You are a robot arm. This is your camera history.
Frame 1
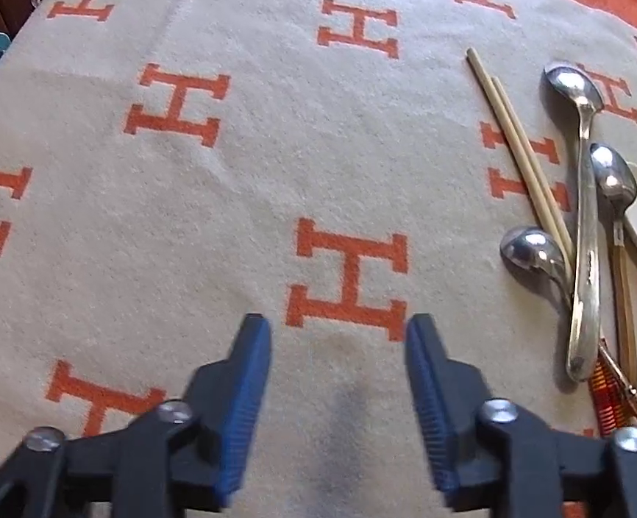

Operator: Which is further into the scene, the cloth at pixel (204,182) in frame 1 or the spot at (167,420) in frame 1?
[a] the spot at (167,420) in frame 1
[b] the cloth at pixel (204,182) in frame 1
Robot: [b]
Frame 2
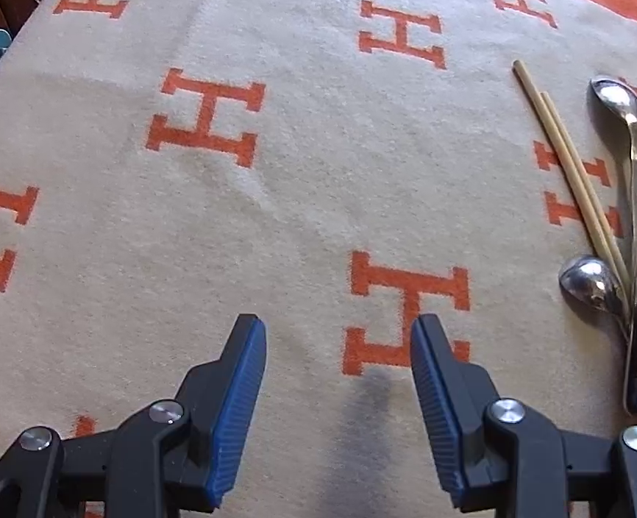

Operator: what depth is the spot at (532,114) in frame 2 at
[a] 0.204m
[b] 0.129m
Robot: [a]
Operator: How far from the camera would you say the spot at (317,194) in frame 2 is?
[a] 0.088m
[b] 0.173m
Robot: [b]
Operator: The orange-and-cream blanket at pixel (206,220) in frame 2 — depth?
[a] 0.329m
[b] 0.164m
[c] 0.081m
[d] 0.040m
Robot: [b]
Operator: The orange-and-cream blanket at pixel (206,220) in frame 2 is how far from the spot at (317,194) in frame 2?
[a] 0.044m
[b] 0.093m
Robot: [a]
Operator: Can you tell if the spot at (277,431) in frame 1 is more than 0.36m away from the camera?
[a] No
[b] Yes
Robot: [a]
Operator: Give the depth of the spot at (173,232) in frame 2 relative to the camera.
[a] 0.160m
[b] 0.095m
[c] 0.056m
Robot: [a]
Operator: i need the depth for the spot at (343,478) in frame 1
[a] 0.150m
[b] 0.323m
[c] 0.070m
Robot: [a]
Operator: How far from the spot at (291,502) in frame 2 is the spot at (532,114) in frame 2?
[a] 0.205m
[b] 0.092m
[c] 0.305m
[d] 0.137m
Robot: [a]
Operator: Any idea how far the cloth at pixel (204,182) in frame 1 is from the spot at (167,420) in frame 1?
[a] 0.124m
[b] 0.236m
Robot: [a]
